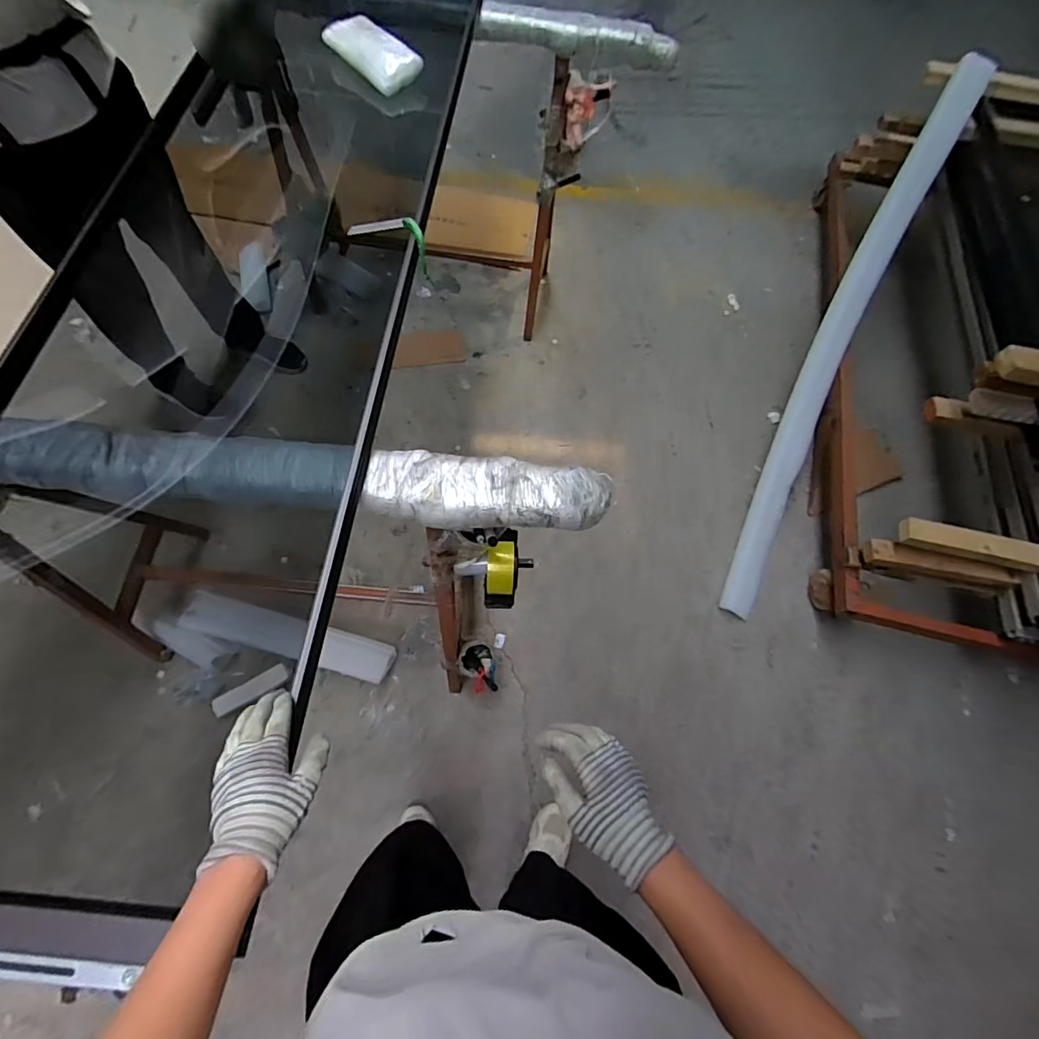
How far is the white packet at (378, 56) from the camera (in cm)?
96.1
